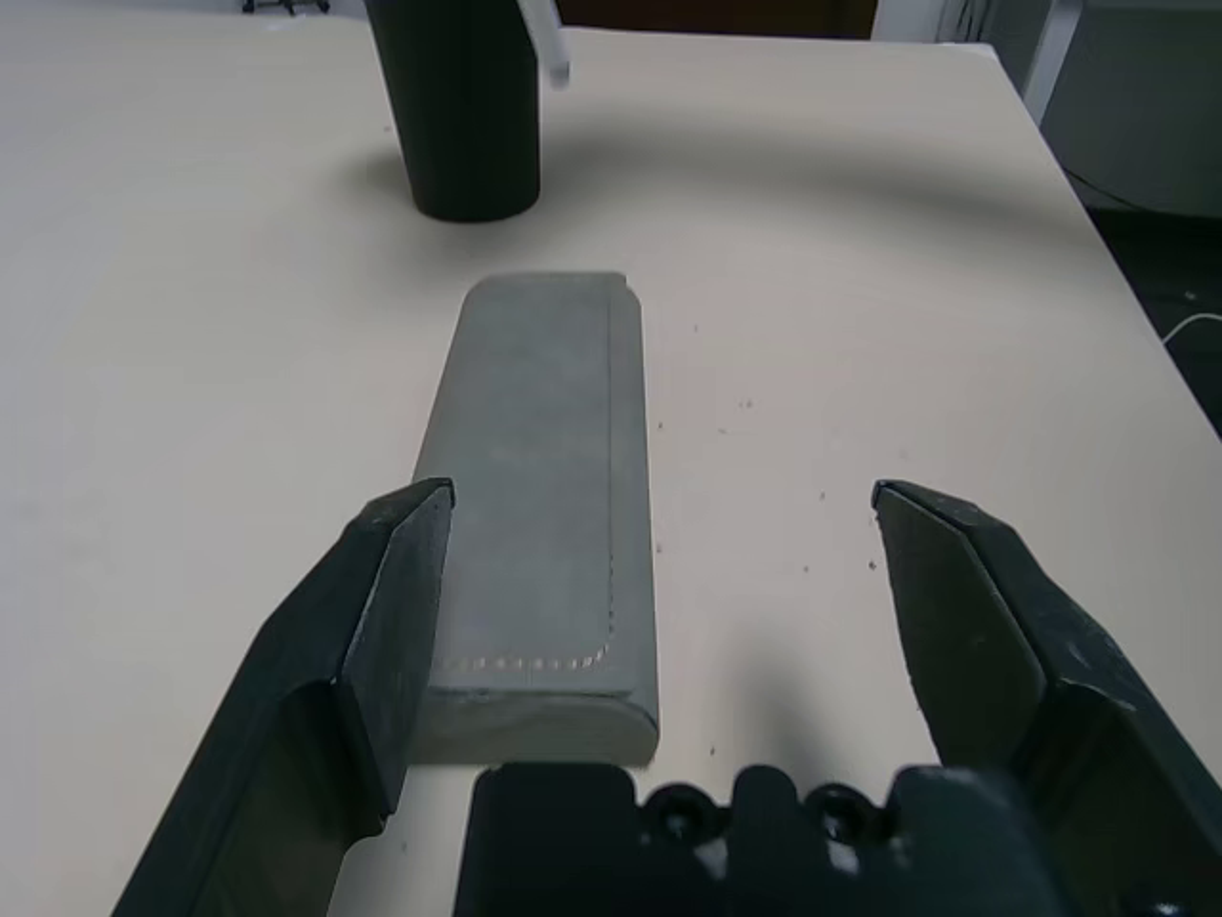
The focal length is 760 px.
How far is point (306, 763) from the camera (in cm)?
7.6
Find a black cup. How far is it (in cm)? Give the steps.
Location: (461, 67)
Edges: (396, 119), (537, 84)
Apparent span = sqrt((537 - 396)^2 + (119 - 84)^2) = 145 px
True span: about 6.0 cm
Distance from the camera = focal length * true span / apparent span = 760 * 6.0 / 145 = 31.4 cm
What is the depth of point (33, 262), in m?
0.307
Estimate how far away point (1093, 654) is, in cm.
7.9
